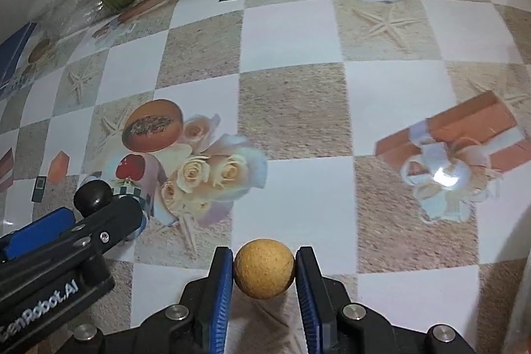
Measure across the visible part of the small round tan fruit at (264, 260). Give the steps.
Physical size ≈ 2.4 cm
Edges: (264, 238), (264, 299)
Size in the image = 299 - 238 = 61 px
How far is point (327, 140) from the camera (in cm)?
16.1
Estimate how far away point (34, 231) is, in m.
0.148
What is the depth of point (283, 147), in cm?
16.7
